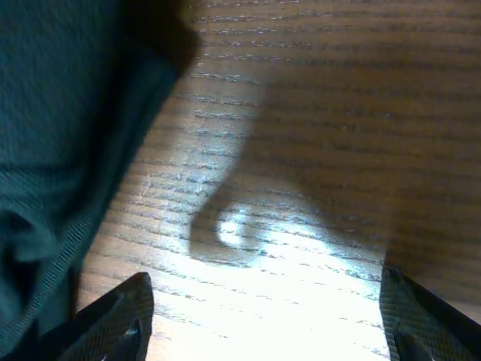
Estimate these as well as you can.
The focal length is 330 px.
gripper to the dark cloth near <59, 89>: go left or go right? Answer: left
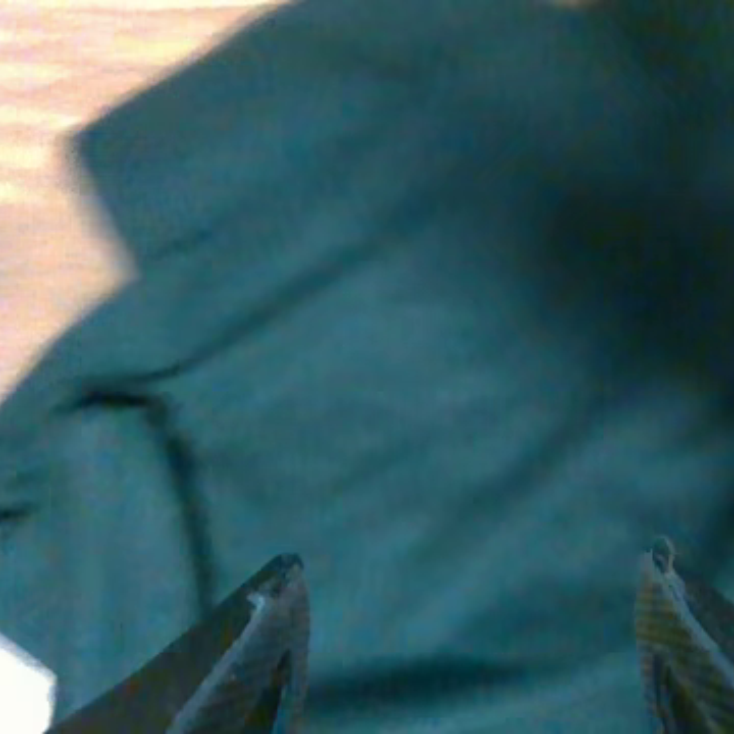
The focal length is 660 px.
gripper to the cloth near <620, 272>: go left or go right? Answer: right
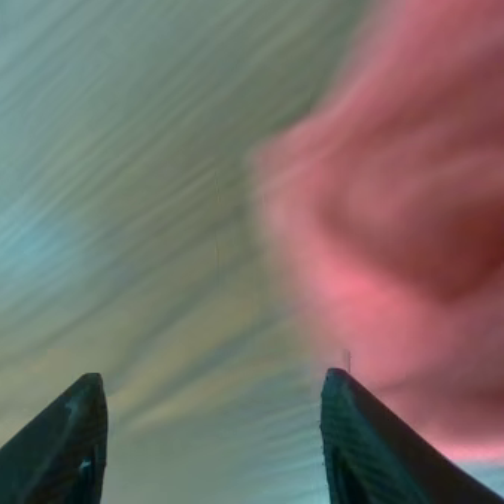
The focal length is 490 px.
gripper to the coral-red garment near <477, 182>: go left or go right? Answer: right
